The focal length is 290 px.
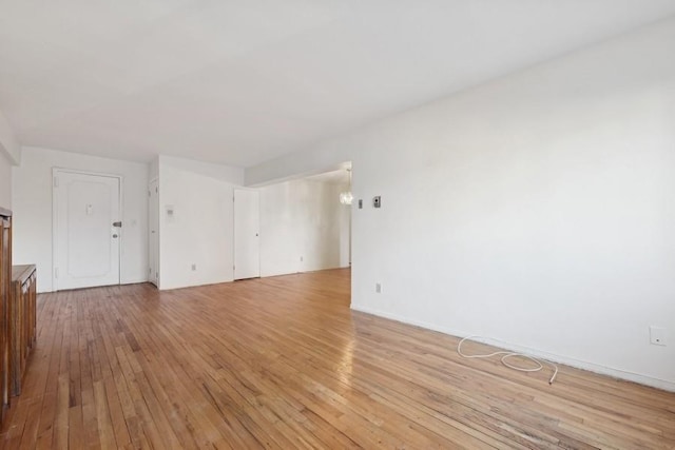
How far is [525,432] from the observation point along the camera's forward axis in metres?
1.55

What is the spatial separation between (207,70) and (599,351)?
376cm

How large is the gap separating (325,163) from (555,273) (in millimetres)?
3083

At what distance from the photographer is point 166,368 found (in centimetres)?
228

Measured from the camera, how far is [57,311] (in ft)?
12.7

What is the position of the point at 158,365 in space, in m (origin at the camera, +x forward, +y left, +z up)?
(2.33, 1.42, -1.12)

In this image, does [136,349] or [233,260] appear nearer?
[136,349]

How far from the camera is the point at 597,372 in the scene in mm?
2168

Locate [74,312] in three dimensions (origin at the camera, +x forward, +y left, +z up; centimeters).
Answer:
(384, 345, -115)

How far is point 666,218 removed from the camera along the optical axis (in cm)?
193

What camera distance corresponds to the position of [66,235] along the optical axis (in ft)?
16.9

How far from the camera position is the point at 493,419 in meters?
1.65

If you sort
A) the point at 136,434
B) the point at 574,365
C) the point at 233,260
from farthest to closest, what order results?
the point at 233,260 > the point at 574,365 > the point at 136,434

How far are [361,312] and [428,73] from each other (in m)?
2.82

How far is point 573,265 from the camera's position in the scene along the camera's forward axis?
2.27 meters

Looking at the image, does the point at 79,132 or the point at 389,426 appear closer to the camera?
the point at 389,426

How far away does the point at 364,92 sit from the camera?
287cm

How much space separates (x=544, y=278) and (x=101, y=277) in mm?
6876

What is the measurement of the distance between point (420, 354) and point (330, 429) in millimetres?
1218

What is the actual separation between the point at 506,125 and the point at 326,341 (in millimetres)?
2585

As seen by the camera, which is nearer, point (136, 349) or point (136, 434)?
point (136, 434)

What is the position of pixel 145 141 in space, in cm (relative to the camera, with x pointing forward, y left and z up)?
(442, 291, 126)

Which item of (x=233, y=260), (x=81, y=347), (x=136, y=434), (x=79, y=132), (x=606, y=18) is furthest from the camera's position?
(x=233, y=260)
